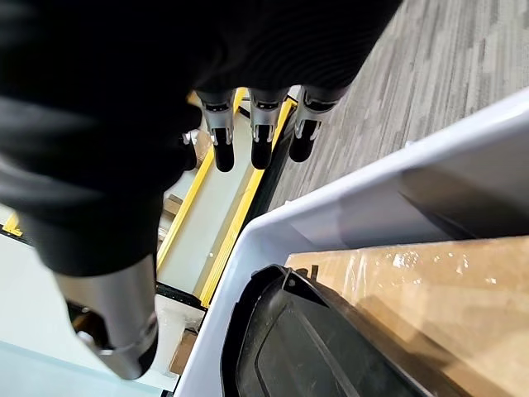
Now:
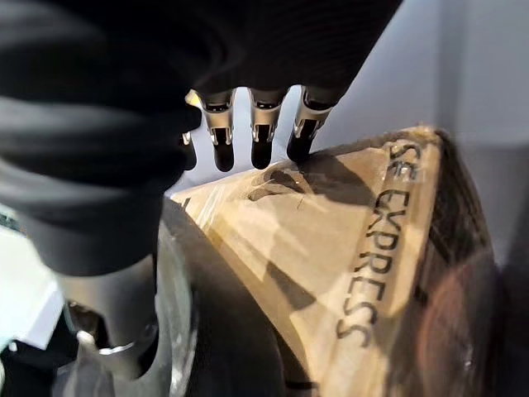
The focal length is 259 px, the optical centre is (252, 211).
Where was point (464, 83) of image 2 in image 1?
out of view
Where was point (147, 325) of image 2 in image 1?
on the gripper
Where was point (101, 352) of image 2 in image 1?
on the gripper
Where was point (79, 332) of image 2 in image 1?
on the gripper
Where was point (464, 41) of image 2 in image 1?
out of view
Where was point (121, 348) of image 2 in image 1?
on the gripper
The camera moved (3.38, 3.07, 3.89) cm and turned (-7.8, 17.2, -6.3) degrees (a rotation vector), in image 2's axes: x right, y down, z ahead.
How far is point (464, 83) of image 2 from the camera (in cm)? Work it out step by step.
In image 1: out of view, so can't triangulate
Estimated depth ≈ 21.5 cm
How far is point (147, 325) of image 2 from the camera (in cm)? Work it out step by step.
In image 1: it moves with the camera, so can't triangulate
Estimated depth ≈ 8.2 cm
